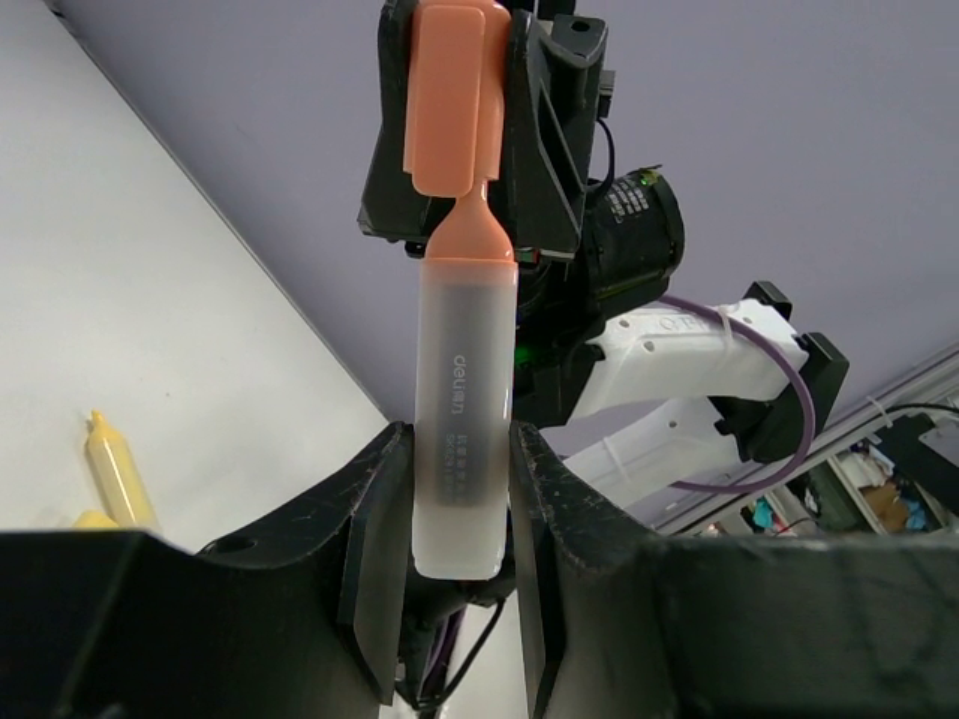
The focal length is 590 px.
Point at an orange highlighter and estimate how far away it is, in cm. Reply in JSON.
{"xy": [457, 59], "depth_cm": 13.2}
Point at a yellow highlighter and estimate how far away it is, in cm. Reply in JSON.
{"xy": [108, 450], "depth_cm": 37.4}
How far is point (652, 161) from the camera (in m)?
0.700
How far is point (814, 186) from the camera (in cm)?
69.2
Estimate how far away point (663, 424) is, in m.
0.486
